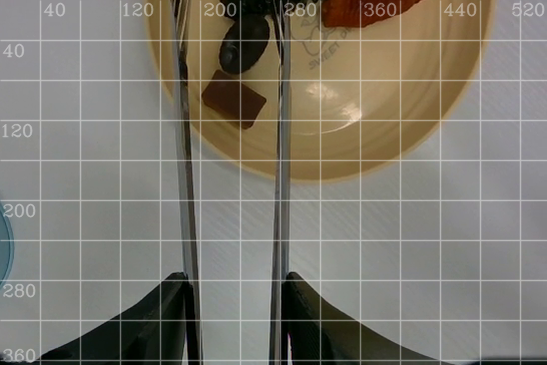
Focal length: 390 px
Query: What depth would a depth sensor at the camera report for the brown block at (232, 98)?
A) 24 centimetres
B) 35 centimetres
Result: A
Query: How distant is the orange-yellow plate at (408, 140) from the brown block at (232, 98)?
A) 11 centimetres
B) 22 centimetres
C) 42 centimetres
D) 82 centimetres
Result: A
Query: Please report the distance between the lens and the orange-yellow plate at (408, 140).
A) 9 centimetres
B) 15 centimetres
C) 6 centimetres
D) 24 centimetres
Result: D
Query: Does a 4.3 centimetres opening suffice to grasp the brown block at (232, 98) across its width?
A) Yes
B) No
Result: A
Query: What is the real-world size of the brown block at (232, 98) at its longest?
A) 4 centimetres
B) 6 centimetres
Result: A
